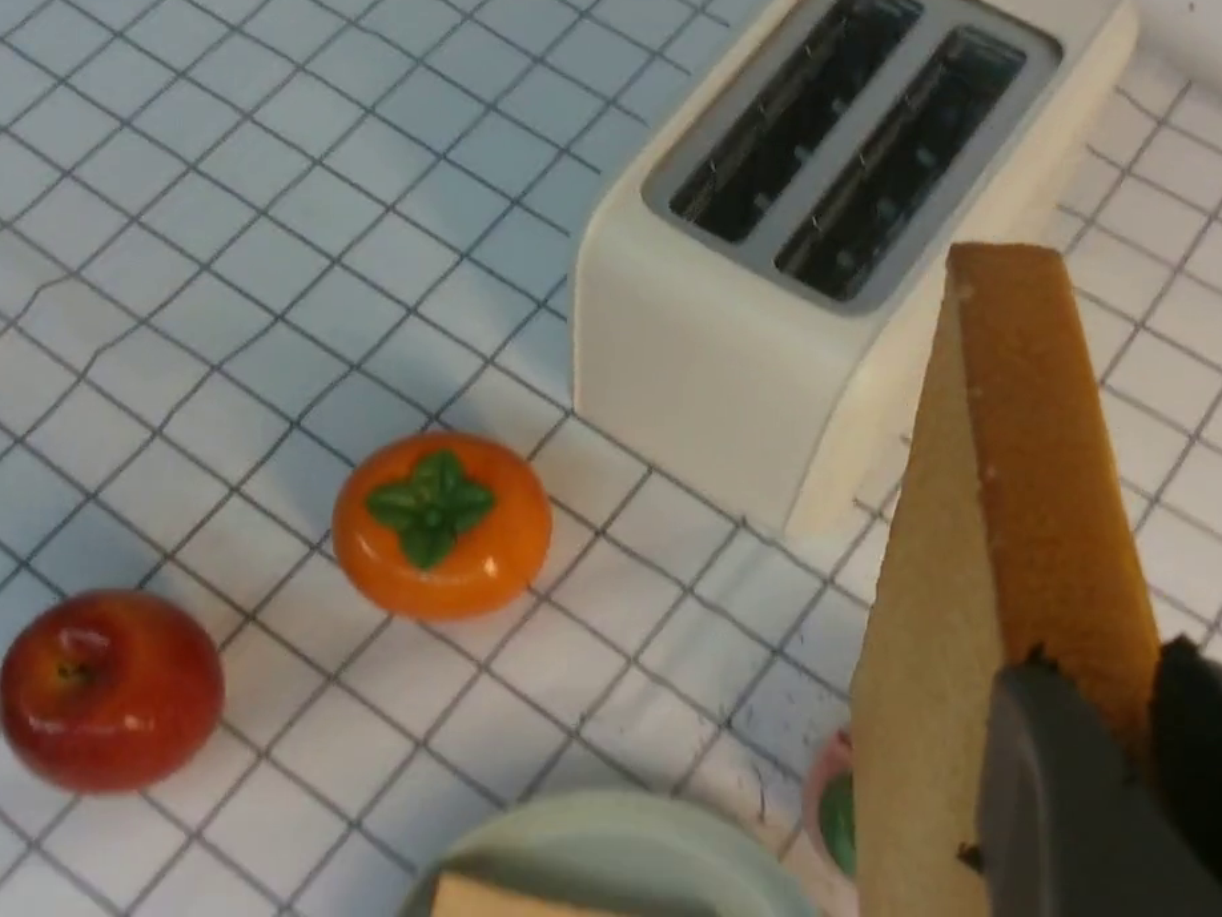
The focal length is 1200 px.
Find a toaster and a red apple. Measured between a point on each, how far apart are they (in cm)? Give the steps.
Toaster: pixel (872, 140), depth ≈ 41.2 cm
Red apple: pixel (109, 695), depth ≈ 43.2 cm
Offset across the image ≈ 33.0 cm
Depth offset = 43.2 - 41.2 = 2.0 cm
Total distance = sqrt(offset across the image^2 + depth offset^2) = sqrt(33.0^2 + 2.0^2) = 33.1 cm
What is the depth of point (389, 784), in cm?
49.3
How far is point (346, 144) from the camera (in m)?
0.624
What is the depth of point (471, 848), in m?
0.465
